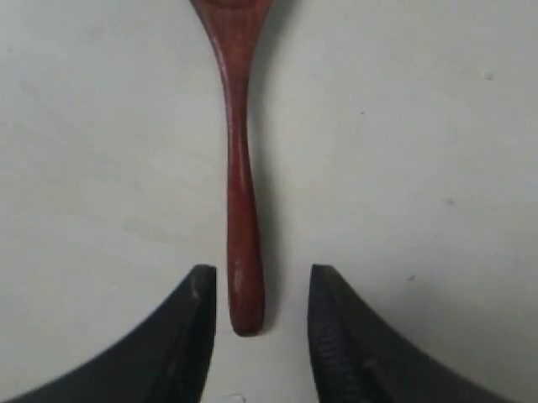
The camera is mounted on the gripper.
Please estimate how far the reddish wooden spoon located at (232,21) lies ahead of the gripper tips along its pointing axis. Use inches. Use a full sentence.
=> To be level with the reddish wooden spoon located at (232,21), the gripper must still advance 2 in.
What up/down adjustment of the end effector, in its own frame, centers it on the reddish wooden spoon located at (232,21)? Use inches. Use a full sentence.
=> For the arm to point straight at the reddish wooden spoon located at (232,21), its up/down shift in the gripper frame is 3 in up.
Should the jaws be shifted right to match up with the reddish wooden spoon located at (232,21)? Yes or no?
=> no
